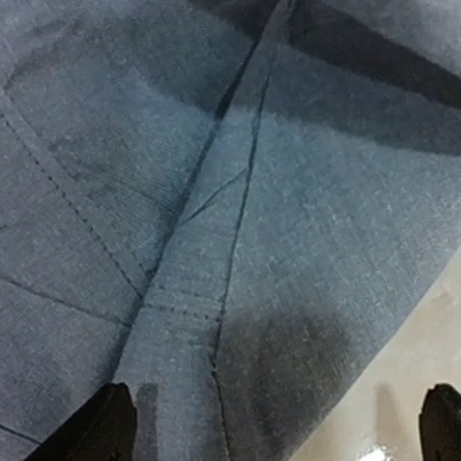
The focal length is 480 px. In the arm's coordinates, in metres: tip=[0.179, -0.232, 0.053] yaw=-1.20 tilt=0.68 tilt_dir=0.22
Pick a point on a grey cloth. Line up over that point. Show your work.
Grey cloth: at (175, 157)
Going straight down, the gripper lands at: (264, 385)
Error right in the image ≈ -0.028 m
Error up in the image ≈ 0.067 m
Image right, in the arm's axes = (cos(yaw), sin(yaw)) = (cos(-1.20), sin(-1.20)) = (0.362, -0.932)
Image up, in the arm's axes = (-sin(yaw), cos(yaw)) = (0.932, 0.362)
Move = error right × image right + error up × image up = -0.028 × (0.362, -0.932) + 0.067 × (0.932, 0.362) = (0.052, 0.050) m
New position = tip + move = (0.179, -0.232) + (0.052, 0.050) = (0.231, -0.182) m
Length of the move = √(0.052² + 0.050²) = 0.072 m
Lined up already (within 0.02 m)? 0.072 ≥ 0.02, so no
